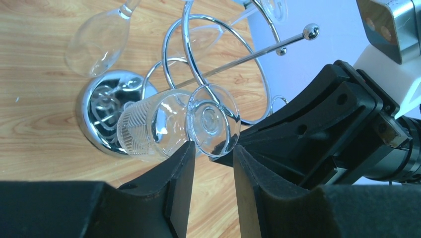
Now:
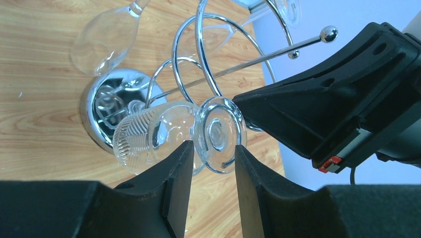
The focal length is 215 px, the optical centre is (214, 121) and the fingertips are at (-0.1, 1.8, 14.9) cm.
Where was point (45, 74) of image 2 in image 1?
[41, 78]
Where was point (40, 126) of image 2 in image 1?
[38, 129]
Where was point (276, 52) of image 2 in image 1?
[264, 49]
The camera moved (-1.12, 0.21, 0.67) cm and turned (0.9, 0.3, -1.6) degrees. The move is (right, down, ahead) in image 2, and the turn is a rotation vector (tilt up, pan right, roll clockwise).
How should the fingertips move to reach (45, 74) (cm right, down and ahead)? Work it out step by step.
Match in image 1: (41, 78)
Lens distortion: small
With the camera's turn undone = (41, 78) rotated by (-0.9, -0.3, 1.6) degrees = (41, 77)
Parallax in x = 41 − 45 = -4 px, too small to triangulate
Estimated depth ≈ 27.7 cm
Right of the camera ≈ -22.0 cm
Down from the camera ≈ -6.2 cm
Offset = (right, down, depth) − fingertips = (-22.0, -6.2, 27.7) − (-0.1, 1.8, 14.9) = (-21.9, -8.0, 12.8) cm
Would the fingertips close on that exact spot? no
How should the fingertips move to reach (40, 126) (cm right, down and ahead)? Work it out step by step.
Match in image 1: (38, 129)
Lens distortion: small
With the camera's turn undone = (38, 129) rotated by (-0.9, -0.3, 1.6) degrees = (36, 127)
Parallax in x = 36 − 40 = -4 px, too small to triangulate
Estimated depth ≈ 26.4 cm
Right of the camera ≈ -21.6 cm
Down from the camera ≈ 0.6 cm
Offset = (right, down, depth) − fingertips = (-21.6, 0.6, 26.4) − (-0.1, 1.8, 14.9) = (-21.5, -1.2, 11.5) cm
Would the fingertips close on that exact spot? no
